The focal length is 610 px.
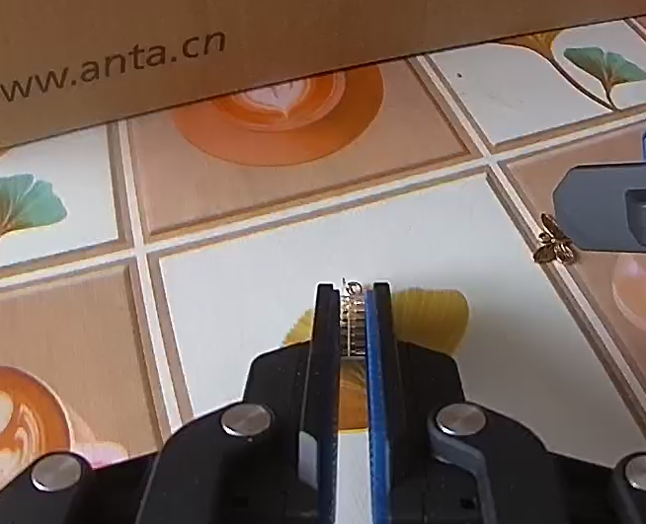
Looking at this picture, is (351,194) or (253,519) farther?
(351,194)

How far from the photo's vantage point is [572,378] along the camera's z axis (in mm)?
126

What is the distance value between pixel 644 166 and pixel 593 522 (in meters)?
0.068

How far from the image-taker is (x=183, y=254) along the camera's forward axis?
0.475 ft

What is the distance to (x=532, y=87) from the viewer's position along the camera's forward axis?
0.179 m

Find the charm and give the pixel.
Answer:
(557, 249)

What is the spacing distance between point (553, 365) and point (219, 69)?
0.387 feet

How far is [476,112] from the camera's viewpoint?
17.2 cm

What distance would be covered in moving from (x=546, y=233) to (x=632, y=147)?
1.91 inches

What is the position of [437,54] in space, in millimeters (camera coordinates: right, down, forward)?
(37, -67, 186)

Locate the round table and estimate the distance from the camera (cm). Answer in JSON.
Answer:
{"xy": [251, 209], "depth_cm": 15.2}

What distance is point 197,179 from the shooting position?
0.517 ft

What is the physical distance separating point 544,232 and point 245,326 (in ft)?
0.255

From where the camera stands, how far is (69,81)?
14.9 centimetres

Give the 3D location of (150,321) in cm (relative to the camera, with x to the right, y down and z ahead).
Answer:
(-3.9, 1.4, 13.5)

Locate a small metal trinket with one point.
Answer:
(352, 303)

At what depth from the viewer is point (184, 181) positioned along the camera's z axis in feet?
0.515

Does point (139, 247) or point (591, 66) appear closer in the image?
point (139, 247)

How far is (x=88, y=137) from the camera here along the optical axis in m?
0.165

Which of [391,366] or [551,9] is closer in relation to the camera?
[391,366]
